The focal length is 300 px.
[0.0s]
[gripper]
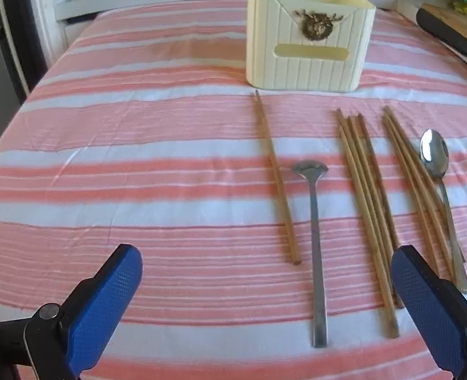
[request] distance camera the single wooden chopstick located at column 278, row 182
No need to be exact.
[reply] 27 cm
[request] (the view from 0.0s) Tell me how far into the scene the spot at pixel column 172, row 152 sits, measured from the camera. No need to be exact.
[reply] 30 cm
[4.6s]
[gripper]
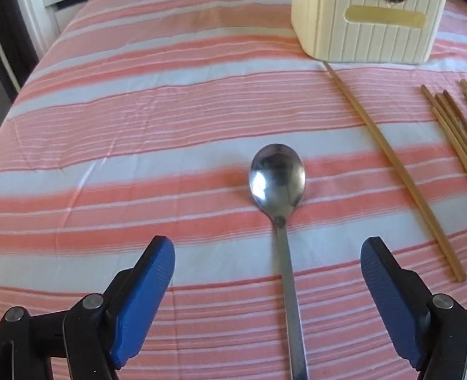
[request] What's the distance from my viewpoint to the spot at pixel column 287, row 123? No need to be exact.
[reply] 23 cm
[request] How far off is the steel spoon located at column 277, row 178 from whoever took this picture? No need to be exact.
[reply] 18 cm
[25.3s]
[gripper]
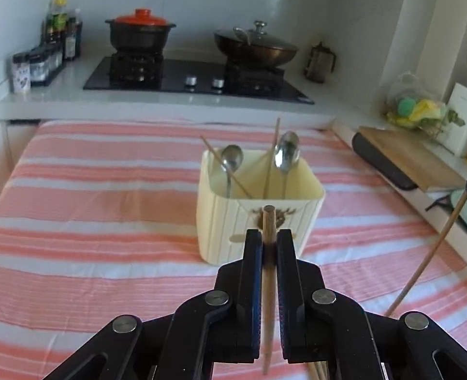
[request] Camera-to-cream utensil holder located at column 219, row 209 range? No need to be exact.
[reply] 36 cm
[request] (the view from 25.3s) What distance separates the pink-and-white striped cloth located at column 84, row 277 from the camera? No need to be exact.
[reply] 36 cm
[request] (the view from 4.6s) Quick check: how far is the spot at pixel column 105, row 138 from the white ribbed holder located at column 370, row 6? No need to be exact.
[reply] 27 cm
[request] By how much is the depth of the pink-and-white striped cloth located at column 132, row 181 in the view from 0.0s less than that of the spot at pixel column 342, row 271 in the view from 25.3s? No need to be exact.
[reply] 17 cm
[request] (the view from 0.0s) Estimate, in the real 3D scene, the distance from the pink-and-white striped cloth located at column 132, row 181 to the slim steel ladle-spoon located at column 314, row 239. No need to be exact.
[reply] 17 cm
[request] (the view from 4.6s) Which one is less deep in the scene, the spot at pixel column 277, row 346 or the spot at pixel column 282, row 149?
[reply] The spot at pixel column 277, row 346
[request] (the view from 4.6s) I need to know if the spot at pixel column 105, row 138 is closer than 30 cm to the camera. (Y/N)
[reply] Y
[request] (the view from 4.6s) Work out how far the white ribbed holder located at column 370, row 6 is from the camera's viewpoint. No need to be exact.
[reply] 22 cm
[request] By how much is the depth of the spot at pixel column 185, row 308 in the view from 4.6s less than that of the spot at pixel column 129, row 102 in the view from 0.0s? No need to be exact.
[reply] 21 cm
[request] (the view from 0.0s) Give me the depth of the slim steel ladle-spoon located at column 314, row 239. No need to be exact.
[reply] 23 cm
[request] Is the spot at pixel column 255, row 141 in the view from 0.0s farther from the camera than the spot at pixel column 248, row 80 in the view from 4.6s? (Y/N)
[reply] Y
